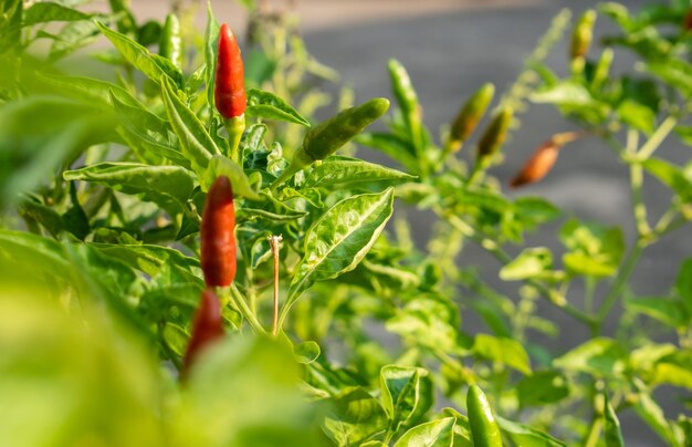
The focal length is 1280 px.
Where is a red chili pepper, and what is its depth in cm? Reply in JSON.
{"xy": [219, 235], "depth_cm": 37.7}
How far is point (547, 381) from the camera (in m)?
0.660
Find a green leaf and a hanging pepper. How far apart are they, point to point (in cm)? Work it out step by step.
Green leaf: at (140, 182), depth ~ 41.7 cm
Hanging pepper: at (230, 89), depth ~ 42.9 cm
Difference in the image plane ~ 4.2 cm
Depth difference = 42.9 - 41.7 = 1.2 cm
Distance = sqrt(difference in the image plane**2 + depth difference**2) = sqrt(4.2**2 + 1.2**2) = 4.4 cm
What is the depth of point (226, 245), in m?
0.379
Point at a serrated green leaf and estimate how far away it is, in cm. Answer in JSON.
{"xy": [341, 240], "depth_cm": 44.8}
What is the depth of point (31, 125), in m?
0.318
